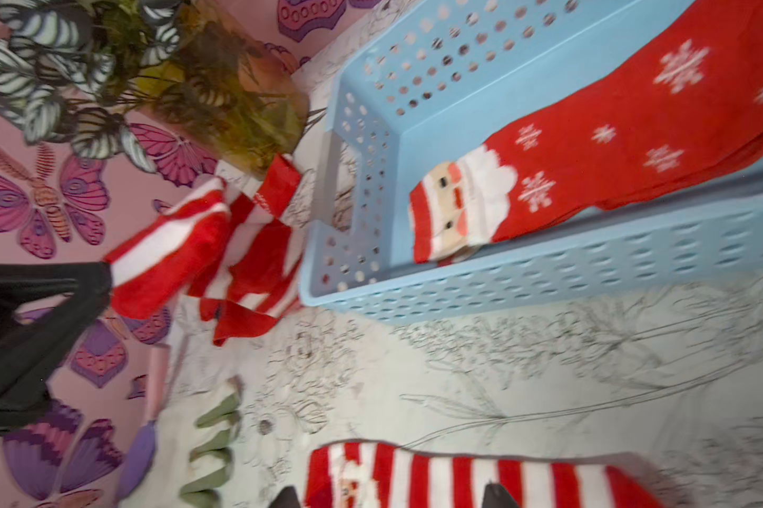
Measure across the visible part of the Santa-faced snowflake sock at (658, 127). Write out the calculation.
Actual span ≈ 8.0 cm
Edge pixels: (619, 67), (695, 184)
Apparent span = sqrt((695 - 619)^2 + (184 - 67)^2) = 140 px
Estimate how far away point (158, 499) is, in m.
0.443
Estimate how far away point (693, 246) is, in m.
0.143
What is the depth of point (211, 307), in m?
0.496
